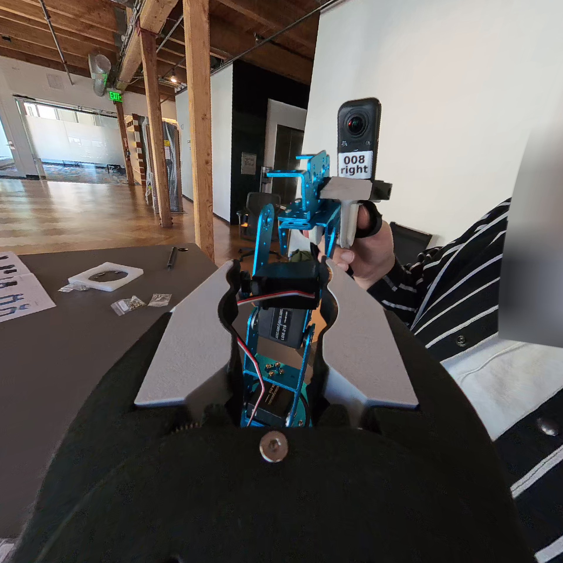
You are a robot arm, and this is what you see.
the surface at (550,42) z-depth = 140.0 cm
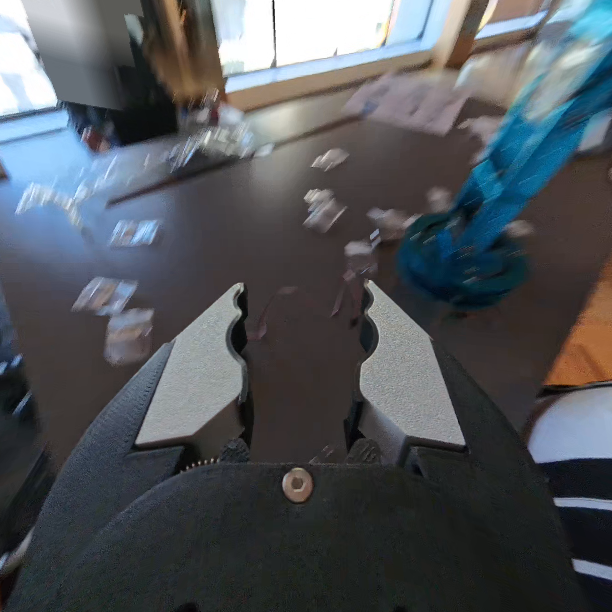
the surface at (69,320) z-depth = 28.5 cm
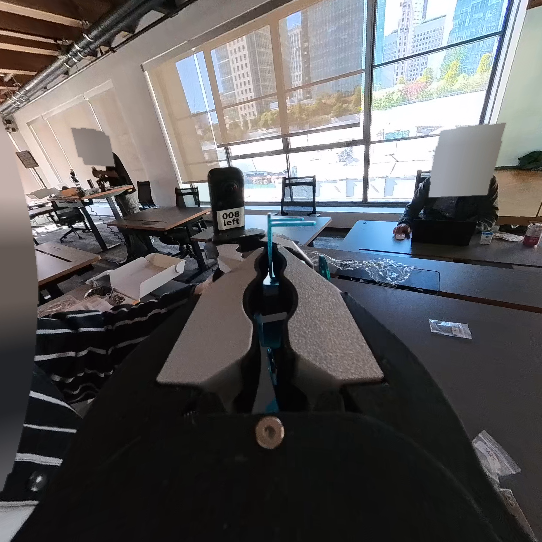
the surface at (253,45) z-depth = 320.6 cm
